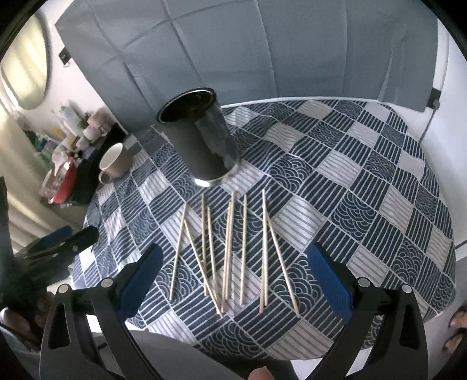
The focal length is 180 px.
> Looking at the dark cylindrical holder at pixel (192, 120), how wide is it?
0.097 m
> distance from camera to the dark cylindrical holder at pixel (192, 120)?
0.239 m
